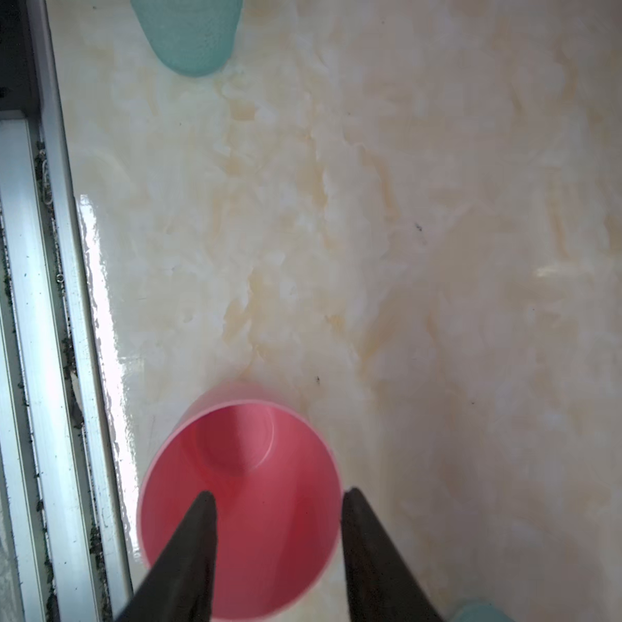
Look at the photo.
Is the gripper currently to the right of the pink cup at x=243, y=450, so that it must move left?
yep
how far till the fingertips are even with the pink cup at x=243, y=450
0.107 meters
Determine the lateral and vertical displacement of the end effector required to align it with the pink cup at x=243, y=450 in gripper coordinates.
left: 0.020 meters; down: 0.093 meters
